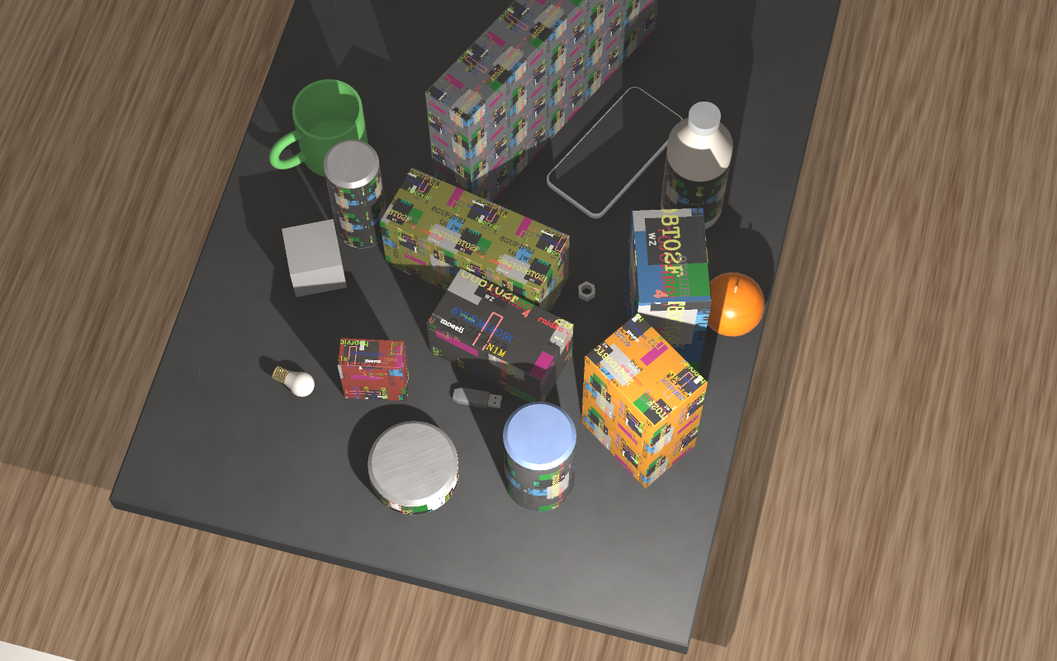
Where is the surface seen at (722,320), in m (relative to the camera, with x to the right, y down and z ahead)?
(0.187, -0.009, 1.874)

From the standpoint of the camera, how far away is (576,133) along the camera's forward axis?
6.595 ft

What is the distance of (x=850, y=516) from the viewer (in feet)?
8.70

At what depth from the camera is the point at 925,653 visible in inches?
101.23

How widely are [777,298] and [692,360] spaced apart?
37.61 inches

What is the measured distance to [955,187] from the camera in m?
2.86

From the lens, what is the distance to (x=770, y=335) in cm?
276.2

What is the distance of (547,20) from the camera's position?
1.83 m

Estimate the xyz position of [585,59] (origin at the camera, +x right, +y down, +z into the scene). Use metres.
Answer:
(0.057, -0.272, 1.944)

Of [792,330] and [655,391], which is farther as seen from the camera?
[792,330]

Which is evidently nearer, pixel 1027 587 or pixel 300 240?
pixel 300 240

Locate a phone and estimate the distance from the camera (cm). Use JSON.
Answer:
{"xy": [613, 153], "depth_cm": 199.1}

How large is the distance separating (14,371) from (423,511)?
1.12 meters

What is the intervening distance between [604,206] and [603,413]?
26.1cm

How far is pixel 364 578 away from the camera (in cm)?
261.8

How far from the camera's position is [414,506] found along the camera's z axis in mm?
1814

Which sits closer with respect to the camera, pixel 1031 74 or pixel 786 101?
pixel 786 101

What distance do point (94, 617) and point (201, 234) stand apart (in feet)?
1.92
